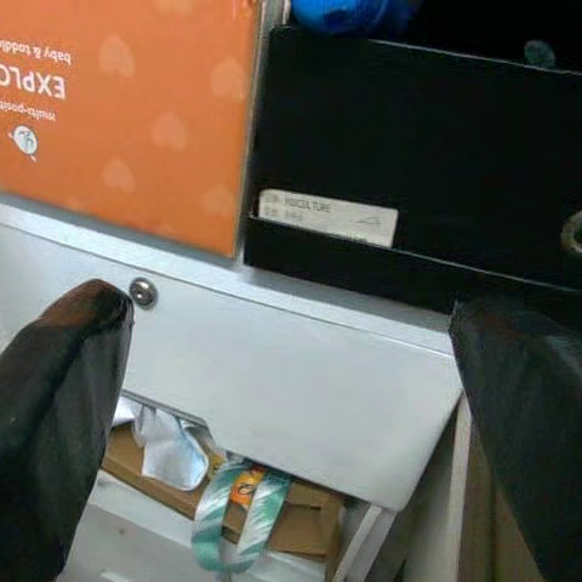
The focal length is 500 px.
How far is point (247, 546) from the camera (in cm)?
39.9
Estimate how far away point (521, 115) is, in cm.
19.3
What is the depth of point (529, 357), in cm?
7.3
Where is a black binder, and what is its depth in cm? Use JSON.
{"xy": [446, 159], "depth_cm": 21.2}
